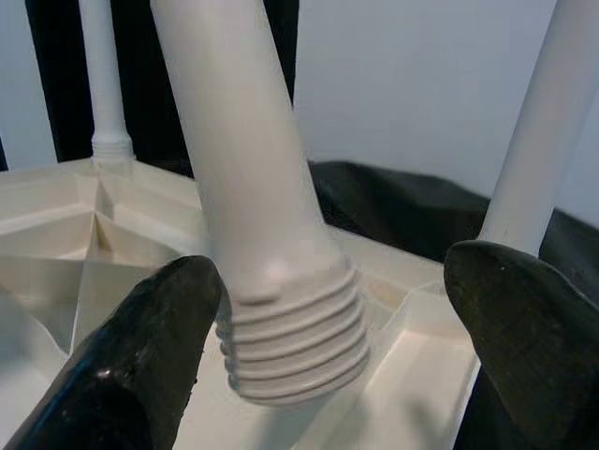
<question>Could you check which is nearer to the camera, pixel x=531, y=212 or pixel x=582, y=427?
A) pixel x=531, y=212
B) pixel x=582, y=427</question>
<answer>B) pixel x=582, y=427</answer>
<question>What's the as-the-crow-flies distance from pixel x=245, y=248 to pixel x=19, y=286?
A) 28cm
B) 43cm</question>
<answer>A) 28cm</answer>
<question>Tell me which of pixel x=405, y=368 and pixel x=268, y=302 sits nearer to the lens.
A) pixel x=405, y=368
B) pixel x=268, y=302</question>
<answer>B) pixel x=268, y=302</answer>
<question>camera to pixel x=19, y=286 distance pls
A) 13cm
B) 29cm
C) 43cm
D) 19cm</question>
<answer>B) 29cm</answer>
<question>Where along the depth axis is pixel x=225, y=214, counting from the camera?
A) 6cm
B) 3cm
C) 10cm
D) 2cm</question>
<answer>C) 10cm</answer>
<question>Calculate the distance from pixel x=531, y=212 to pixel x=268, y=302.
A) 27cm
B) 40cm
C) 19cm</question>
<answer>C) 19cm</answer>
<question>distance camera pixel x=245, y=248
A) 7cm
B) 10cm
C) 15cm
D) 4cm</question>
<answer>B) 10cm</answer>
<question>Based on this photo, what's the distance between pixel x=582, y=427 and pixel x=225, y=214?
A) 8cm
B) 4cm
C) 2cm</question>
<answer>A) 8cm</answer>
